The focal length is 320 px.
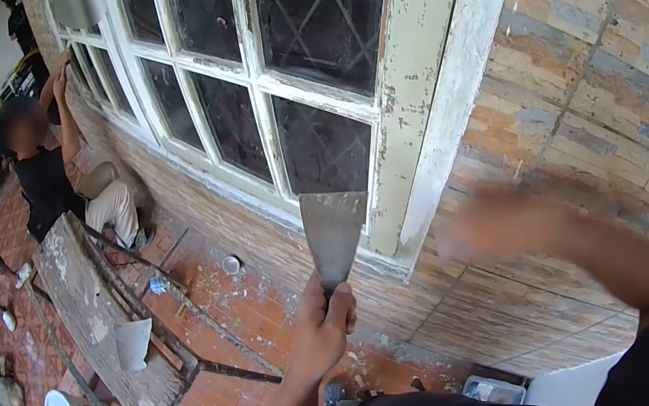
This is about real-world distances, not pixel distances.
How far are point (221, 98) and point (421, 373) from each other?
1.302 m

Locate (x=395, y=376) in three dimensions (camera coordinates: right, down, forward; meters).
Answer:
(0.273, 0.770, 1.250)

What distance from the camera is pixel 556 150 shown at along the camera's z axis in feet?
1.025

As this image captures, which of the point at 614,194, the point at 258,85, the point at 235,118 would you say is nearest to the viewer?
the point at 614,194

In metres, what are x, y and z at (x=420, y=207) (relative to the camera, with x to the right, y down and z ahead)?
(0.174, 0.009, 0.574)

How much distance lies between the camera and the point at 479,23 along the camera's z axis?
0.903 feet

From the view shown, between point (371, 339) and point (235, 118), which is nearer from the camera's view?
point (235, 118)

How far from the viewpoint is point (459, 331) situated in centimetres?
93.9

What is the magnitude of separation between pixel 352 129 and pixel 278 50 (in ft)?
0.596

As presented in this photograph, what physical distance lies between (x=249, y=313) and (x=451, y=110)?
1406 mm

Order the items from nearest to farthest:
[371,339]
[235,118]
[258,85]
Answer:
[258,85], [235,118], [371,339]

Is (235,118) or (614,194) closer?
(614,194)

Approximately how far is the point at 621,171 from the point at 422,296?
64.3 centimetres

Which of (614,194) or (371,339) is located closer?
(614,194)

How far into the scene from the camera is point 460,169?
42.8 cm

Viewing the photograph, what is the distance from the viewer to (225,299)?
1566 mm

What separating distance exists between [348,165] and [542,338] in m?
0.747

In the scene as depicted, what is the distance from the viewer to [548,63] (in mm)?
246

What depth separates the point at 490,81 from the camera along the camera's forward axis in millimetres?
303

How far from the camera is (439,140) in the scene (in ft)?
1.422

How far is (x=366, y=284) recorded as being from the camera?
95.1cm

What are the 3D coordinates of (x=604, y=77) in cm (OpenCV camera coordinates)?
(27.4, -12.4, 21.3)

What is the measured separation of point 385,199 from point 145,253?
1649mm
